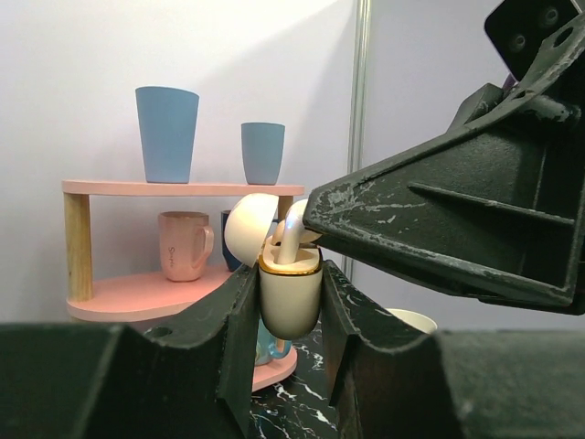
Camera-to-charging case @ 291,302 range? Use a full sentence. Measured from the camera, the charging case @ 291,302 is 114 mm away.
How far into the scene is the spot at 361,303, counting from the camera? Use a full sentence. By my estimate, the spot at 361,303 is 97 mm from the camera.
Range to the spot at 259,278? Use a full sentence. The z-distance from the camera to the spot at 259,278 is 125 mm.
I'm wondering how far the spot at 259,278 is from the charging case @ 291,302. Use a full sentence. A straight line from the charging case @ 291,302 to the spot at 259,278 would be 16 mm long.
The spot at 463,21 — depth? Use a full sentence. From the viewpoint of this photo, the spot at 463,21 is 792 mm away.
